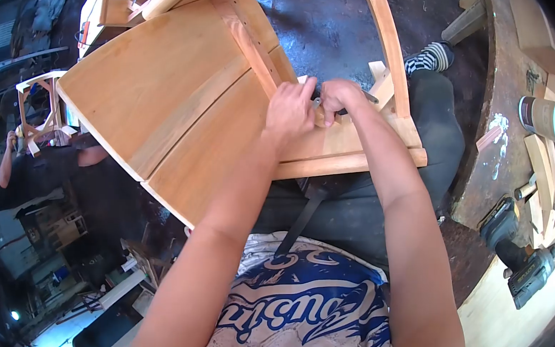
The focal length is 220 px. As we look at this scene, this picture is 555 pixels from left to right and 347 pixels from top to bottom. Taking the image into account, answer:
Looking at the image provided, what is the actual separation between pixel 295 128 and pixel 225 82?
16.3 cm

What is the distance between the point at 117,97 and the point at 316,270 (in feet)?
1.24

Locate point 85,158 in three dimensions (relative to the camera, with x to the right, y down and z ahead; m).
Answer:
(-1.571, -0.181, 1.301)

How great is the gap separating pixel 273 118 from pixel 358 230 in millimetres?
282

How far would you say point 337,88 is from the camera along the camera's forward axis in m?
0.41

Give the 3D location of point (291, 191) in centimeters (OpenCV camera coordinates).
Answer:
(3.4, 4.3, 54.2)

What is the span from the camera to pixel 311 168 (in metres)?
0.46

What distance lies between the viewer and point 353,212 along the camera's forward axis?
1.377 feet

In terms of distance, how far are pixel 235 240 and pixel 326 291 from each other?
14.7 cm

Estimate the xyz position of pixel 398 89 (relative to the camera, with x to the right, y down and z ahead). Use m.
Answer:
(0.264, -0.188, 0.401)

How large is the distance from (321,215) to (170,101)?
1.149ft

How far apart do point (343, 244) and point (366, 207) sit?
0.289 feet

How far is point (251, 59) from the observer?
0.44 m

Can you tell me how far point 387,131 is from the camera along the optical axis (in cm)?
32.3

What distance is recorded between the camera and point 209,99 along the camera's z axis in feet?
1.17

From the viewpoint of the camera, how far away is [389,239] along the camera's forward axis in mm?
257

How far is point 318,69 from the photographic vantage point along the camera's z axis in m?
0.85

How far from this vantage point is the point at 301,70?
34.82 inches
